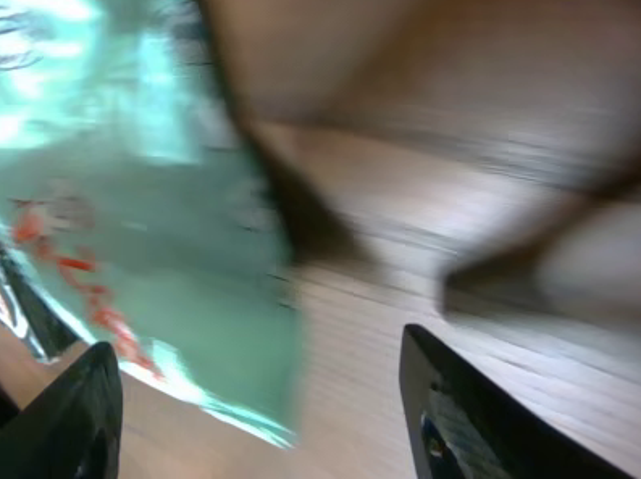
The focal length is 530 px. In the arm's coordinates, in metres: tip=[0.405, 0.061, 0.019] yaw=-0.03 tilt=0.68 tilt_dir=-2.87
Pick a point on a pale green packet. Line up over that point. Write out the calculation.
Pale green packet: pixel (108, 171)
Spot straight below the gripper: (244, 378)
Gap right in the picture ≈ -0.030 m
Gap up in the picture ≈ 0.033 m
Picture right, in the arm's axes = (cos(yaw), sin(yaw)) = (cos(-0.03), sin(-0.03)) = (1.000, -0.030)
Picture up, in the arm's axes = (-sin(yaw), cos(yaw)) = (0.030, 1.000)
Move = gap right × picture right + gap up × picture up = -0.030 × (1.000, -0.030) + 0.033 × (0.030, 1.000) = (-0.029, 0.034) m
New position = tip + move = (0.405, 0.061) + (-0.029, 0.034) = (0.376, 0.095) m
Length of the move = √((-0.029)² + 0.034²) = 0.045 m
Lined up already (within 0.02 m)? 0.045 ≥ 0.02, so no
